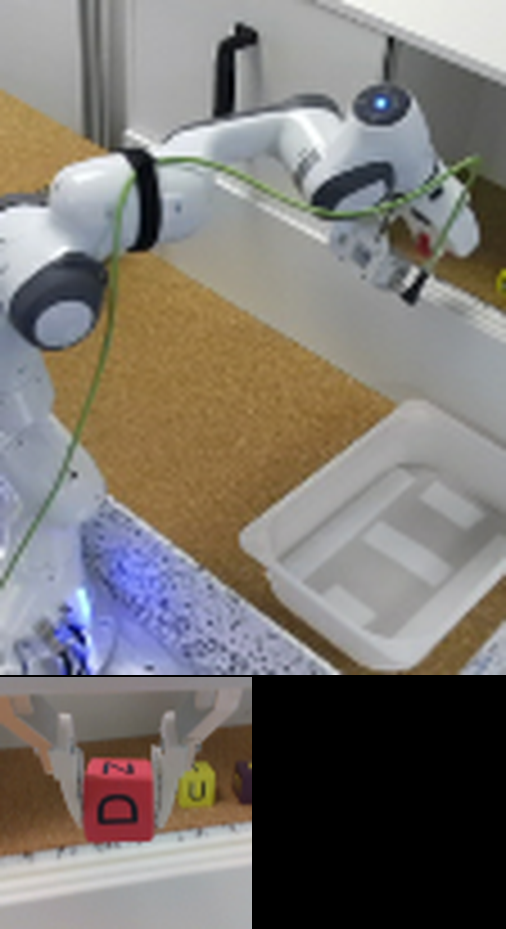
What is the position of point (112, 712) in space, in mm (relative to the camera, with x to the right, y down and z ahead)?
(-20, -136, 532)

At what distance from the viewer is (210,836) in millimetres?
320

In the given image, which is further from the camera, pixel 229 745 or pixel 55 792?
pixel 229 745

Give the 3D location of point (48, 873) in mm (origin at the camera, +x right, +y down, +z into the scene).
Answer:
(-63, 57, 288)

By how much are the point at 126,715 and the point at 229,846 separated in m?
0.298

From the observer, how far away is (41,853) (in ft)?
0.988

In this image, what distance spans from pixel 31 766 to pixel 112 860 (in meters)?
0.220

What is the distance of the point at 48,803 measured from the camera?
1.211 feet

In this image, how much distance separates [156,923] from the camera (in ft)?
0.976

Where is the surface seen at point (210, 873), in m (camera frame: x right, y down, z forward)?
(0.068, 0.058, 0.287)

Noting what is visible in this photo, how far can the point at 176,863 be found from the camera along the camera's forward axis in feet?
0.953

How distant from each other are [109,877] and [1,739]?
12.89 inches

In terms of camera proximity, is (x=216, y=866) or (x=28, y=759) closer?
(x=216, y=866)

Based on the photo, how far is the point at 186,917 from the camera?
0.987ft

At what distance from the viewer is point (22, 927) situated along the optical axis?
0.272 meters

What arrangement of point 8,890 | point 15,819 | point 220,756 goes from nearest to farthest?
point 8,890, point 15,819, point 220,756

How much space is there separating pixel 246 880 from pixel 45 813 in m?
0.197

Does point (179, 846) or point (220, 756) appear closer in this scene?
point (179, 846)

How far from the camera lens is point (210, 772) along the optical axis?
0.338 m

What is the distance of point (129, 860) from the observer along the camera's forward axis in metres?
0.296

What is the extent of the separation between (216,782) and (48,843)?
192mm

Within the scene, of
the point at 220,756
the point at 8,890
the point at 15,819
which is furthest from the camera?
the point at 220,756

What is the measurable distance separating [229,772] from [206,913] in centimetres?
17.3
